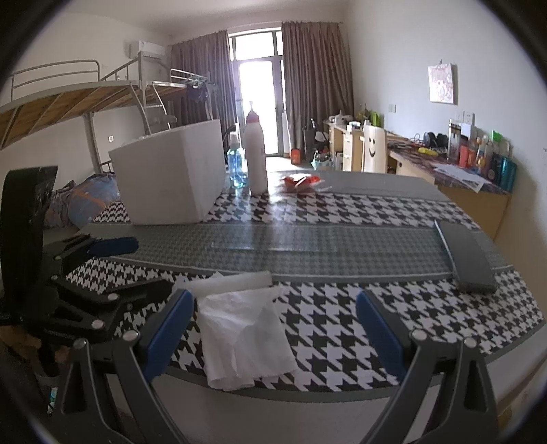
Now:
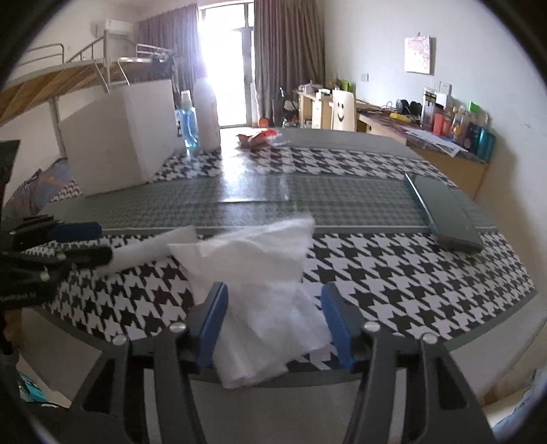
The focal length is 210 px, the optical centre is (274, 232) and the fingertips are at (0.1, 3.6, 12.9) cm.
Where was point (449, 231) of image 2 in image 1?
[468, 276]
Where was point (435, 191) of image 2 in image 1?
[459, 236]
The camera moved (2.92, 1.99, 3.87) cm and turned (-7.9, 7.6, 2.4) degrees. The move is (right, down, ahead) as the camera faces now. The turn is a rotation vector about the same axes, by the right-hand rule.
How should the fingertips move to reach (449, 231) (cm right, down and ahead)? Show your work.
Same point in image 1: (468, 276)
Lens distortion: too large to triangulate
Depth ~ 16.1 cm
Right of the camera ~ 18.1 cm
Down from the camera ~ -0.1 cm
From the fingertips = (right, down, depth) - fingertips = (18.1, -0.1, 16.1) - (0.1, 3.6, 12.9) = (18.0, -3.7, 3.2) cm
Between the fingers? no
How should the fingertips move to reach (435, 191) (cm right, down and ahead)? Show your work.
Same point in image 1: (459, 236)
Lens distortion: too large to triangulate
Depth ~ 22.6 cm
Right of the camera ~ 22.6 cm
Down from the camera ~ -5.9 cm
From the fingertips = (right, down, depth) - fingertips = (22.6, -5.9, 22.6) - (0.1, 3.6, 12.9) = (22.5, -9.5, 9.7) cm
Between the fingers? no
